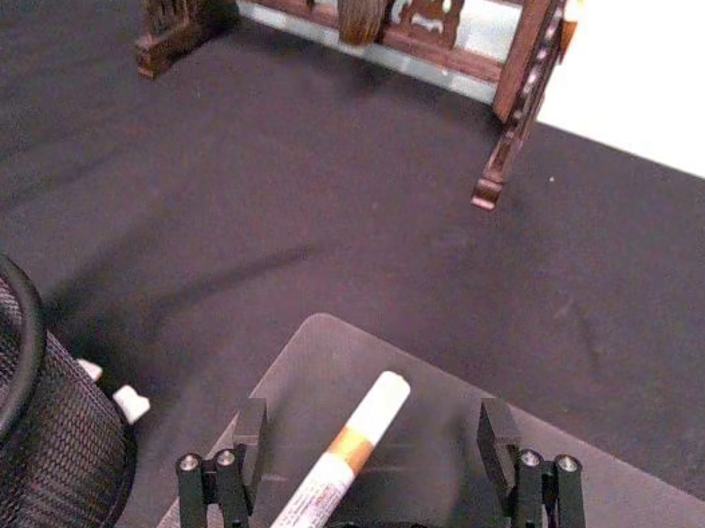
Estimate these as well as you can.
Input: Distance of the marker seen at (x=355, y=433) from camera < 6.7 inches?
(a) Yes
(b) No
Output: (b) No
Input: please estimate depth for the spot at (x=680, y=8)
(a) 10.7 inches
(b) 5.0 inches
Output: (a) 10.7 inches
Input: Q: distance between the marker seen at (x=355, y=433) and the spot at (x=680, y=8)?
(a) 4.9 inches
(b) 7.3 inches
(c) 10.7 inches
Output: (c) 10.7 inches
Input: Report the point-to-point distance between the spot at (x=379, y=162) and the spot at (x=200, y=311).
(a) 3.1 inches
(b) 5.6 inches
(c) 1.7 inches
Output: (b) 5.6 inches
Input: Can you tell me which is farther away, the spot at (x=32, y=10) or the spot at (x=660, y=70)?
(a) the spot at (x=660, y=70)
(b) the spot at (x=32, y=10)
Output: (b) the spot at (x=32, y=10)
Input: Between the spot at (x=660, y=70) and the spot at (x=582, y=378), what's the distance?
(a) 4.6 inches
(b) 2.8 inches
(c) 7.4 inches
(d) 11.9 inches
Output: (c) 7.4 inches
